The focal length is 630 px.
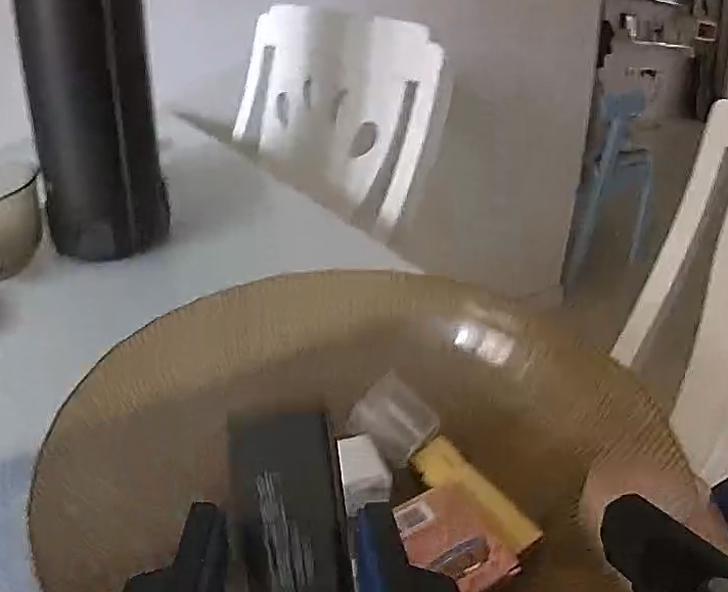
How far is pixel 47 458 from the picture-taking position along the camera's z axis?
0.217 metres

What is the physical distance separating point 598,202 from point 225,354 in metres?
1.704

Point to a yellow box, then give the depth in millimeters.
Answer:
(473, 483), 289 millimeters

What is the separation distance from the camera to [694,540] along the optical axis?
11.5 centimetres

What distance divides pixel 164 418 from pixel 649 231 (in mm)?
2659

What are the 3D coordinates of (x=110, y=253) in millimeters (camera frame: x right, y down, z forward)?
(-209, -39, 494)

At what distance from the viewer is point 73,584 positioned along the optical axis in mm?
185

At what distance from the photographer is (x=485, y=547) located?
0.253 meters

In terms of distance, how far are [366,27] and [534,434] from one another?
20.77 inches

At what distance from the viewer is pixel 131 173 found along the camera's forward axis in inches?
18.13

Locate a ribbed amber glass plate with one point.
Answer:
[129, 473]

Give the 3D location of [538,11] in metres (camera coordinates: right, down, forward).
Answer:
(0.407, -0.646, 1.289)

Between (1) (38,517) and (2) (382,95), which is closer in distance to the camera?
(1) (38,517)

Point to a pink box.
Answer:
(459,542)

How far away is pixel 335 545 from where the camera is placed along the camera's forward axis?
0.121 m

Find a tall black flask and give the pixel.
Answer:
(84, 44)

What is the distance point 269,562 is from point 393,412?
7.36 inches

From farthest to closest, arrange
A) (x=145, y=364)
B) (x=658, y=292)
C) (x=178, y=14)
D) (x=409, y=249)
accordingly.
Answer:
(x=409, y=249), (x=178, y=14), (x=658, y=292), (x=145, y=364)

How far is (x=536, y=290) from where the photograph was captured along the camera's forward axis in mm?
1785

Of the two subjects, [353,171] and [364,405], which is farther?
[353,171]

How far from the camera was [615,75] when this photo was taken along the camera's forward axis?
3.573 m
